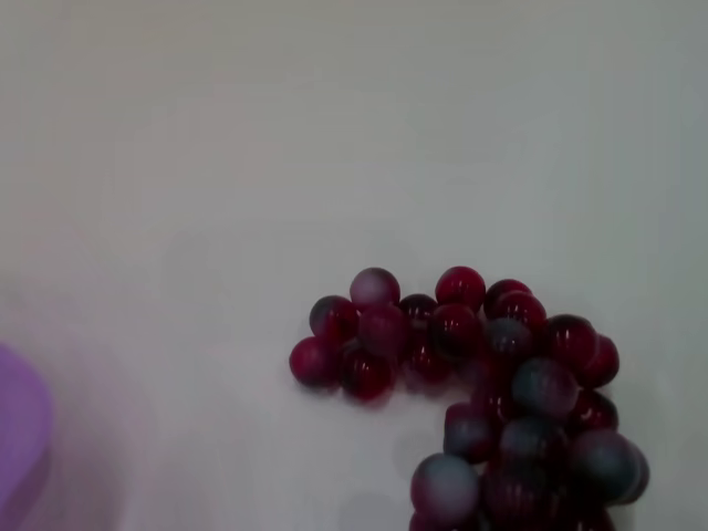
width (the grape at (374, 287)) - 2 centimeters
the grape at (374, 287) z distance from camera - 24 centimeters
